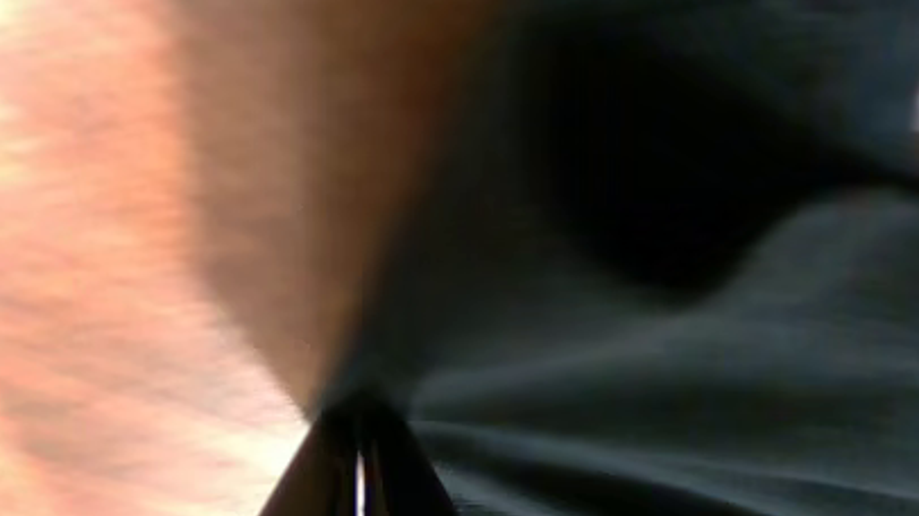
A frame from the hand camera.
In gripper coordinates, how is the black garment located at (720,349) offset from the fingertips? Reply in plain English.
Approximately 47 millimeters to the right, 11 millimeters up and 4 millimeters forward.
